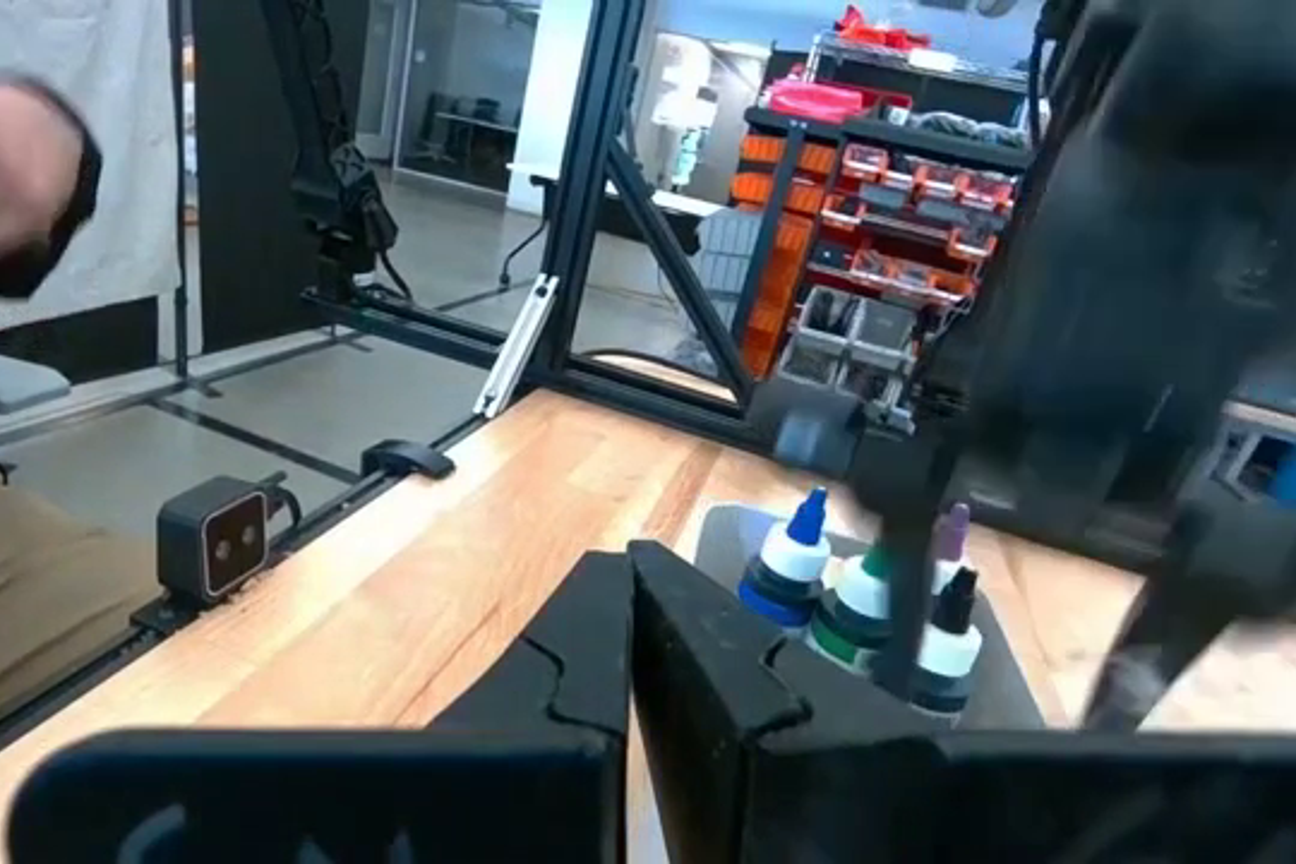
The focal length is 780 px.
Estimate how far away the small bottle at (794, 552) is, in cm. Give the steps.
Real span ≈ 2.7 cm
Edge pixels: (765, 538), (823, 567)
Span in the image = √((823 - 765)² + (567 - 538)²) = 65 px
Depth = focal length · real span / span in the image = 780 · 2.7 / 65 = 32.4 cm
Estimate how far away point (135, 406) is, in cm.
229.6
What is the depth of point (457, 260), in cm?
394.0
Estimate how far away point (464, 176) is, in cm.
485.4
